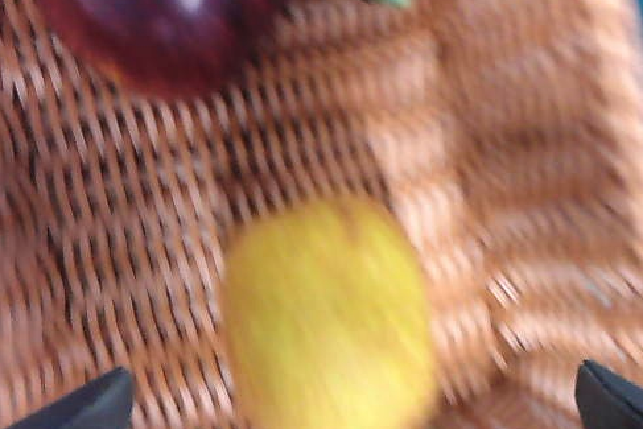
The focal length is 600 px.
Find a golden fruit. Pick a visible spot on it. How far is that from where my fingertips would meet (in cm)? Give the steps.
Where the fingertips would meet: at (361, 380), depth ≈ 12.3 cm
Golden fruit: at (328, 330), depth ≈ 14.4 cm
Forward = object depth − fingertip depth = 14.4 − 12.3 = 2.1 cm
Right of the fingertips ≈ -0.8 cm
Down from the fingertips ≈ -0.7 cm
Distance = √(forward² + right² + down²) = √(2.1² + (-0.8)² + (-0.7)²) = 2.4 cm
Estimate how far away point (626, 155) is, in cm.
14.7
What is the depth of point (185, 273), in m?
0.19
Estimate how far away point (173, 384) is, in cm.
18.8
